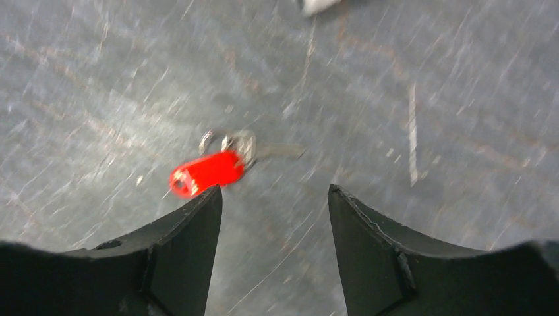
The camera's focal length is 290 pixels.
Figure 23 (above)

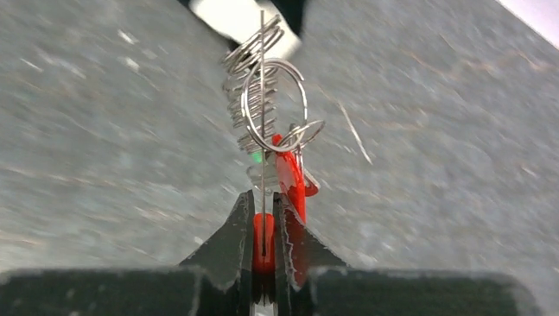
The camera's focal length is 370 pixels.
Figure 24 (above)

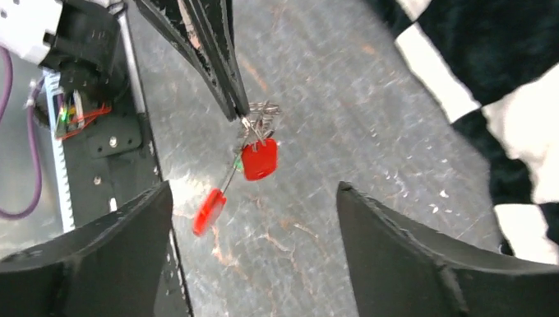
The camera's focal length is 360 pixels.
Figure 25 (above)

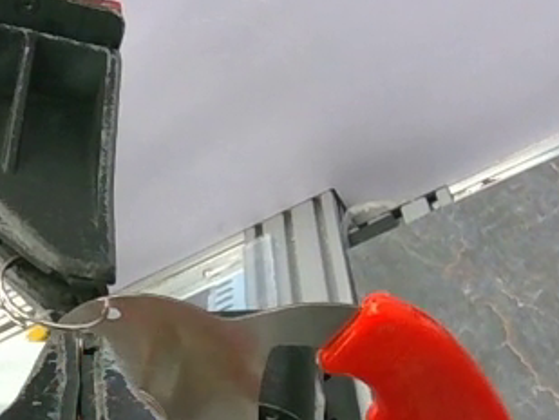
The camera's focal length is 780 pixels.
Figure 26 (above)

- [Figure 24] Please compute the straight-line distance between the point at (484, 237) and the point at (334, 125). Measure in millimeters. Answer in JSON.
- {"answer_mm": 213}
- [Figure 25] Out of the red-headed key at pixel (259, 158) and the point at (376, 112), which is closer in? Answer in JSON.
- {"answer": "red-headed key at pixel (259, 158)"}
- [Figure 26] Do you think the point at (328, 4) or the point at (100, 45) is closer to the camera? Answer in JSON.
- {"answer": "point at (100, 45)"}
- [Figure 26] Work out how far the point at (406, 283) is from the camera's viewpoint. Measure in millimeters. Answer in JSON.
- {"answer_mm": 610}
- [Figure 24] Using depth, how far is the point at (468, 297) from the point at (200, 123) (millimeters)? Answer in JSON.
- {"answer_mm": 304}
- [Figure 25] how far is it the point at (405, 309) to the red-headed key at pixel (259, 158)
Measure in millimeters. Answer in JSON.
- {"answer_mm": 124}
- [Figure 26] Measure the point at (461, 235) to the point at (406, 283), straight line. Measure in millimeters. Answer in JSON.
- {"answer_mm": 53}
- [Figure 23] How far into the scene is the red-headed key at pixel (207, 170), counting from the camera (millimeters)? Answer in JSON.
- {"answer_mm": 184}
